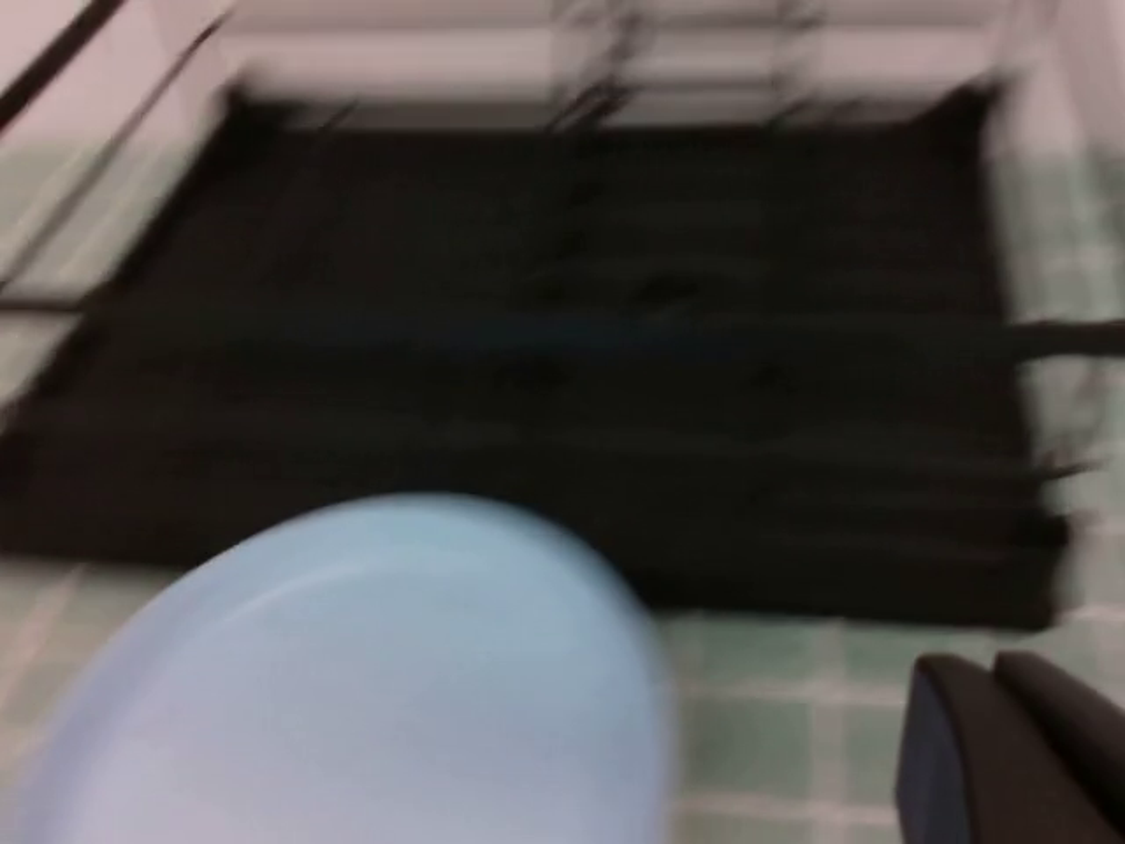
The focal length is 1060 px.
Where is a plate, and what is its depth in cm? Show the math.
Position in the image: (354, 688)
Endpoints: (87, 669), (660, 669)
Size in the image = 660 - 87 = 573 px
True size ~ 18.7 cm
Distance from the camera = focal length * true size / size in the image = 1060 * 18.7 / 573 = 34.6 cm
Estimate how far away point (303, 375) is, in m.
0.470
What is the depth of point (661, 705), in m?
0.326
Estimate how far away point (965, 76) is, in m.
0.568
